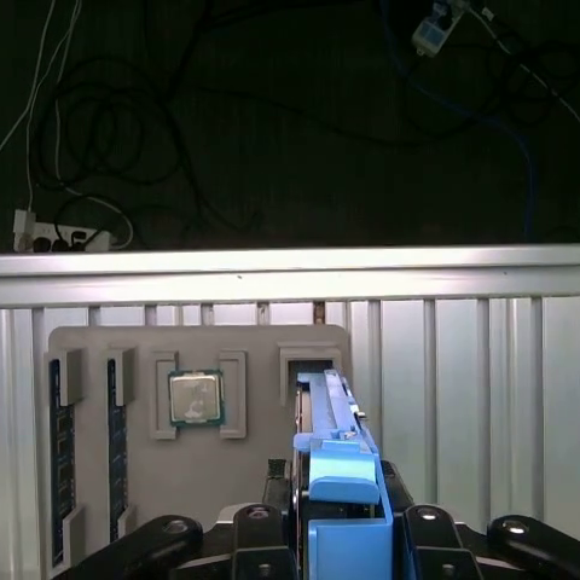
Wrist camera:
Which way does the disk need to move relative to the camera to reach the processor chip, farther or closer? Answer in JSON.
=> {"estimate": "farther"}
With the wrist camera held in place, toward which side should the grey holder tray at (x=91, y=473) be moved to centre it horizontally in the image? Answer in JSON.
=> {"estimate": "right"}
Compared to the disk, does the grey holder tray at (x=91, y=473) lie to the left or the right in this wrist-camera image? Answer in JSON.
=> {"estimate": "left"}
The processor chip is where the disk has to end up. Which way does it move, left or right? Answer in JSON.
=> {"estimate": "left"}
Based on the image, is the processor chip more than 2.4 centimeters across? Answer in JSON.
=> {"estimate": true}
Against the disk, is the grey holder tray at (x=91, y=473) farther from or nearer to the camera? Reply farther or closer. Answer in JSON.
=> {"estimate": "farther"}
